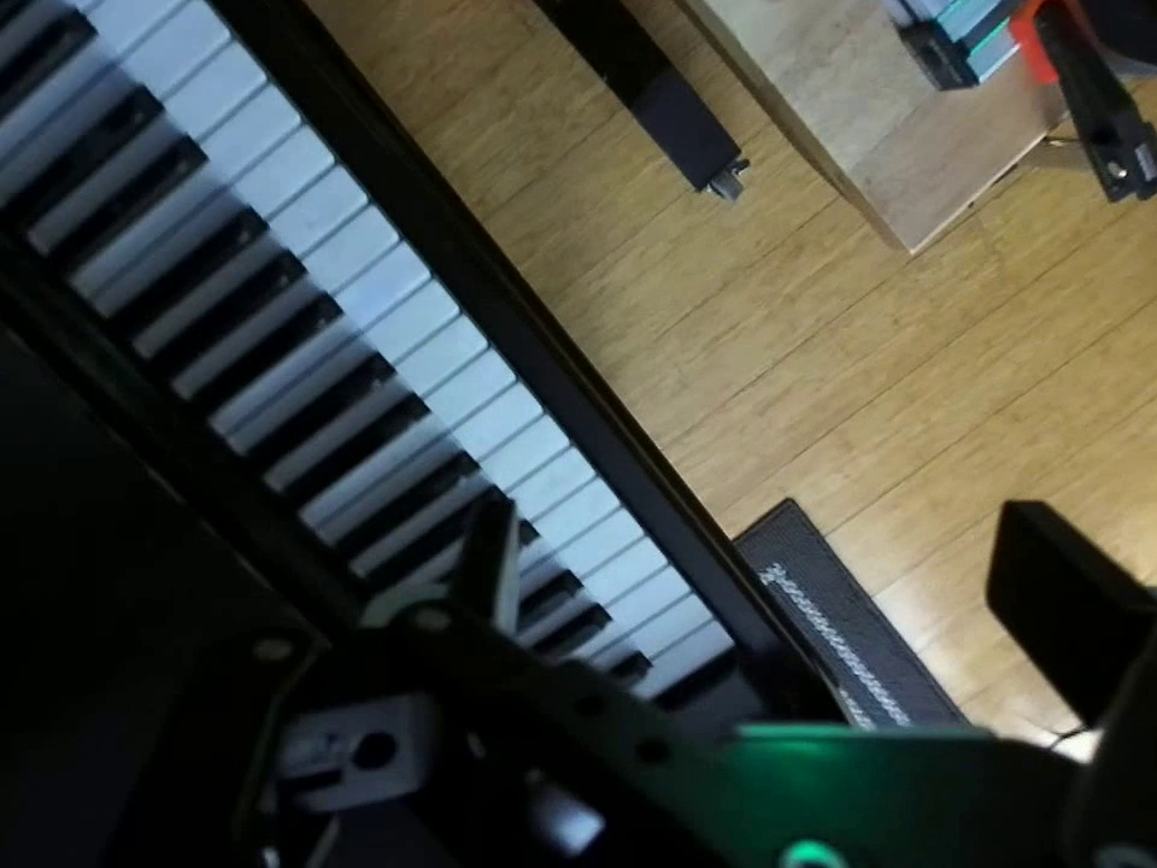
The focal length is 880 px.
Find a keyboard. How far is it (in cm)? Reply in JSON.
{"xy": [104, 112], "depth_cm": 42.4}
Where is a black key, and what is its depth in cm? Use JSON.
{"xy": [362, 381], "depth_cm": 47.1}
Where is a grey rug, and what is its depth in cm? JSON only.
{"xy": [892, 697], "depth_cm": 148.4}
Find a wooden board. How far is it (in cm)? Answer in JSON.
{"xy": [912, 146], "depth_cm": 46.1}
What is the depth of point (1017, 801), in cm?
8.6
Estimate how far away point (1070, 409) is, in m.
1.348
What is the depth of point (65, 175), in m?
0.432
